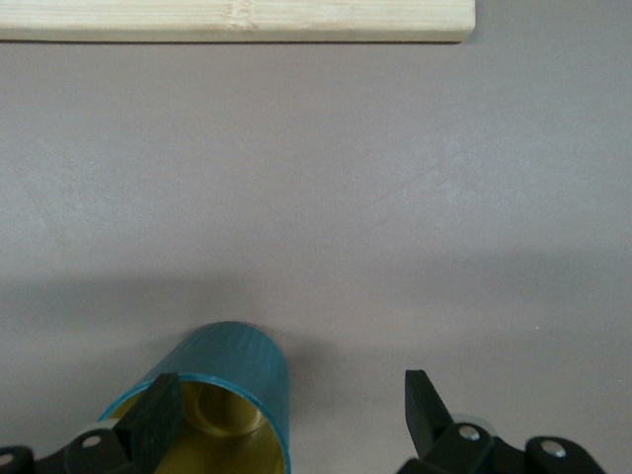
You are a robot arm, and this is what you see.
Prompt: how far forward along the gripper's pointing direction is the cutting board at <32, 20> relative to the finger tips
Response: 7.0 cm

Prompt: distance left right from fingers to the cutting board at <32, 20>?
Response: 14.8 cm to the left

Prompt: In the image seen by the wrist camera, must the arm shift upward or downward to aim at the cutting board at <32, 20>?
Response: up

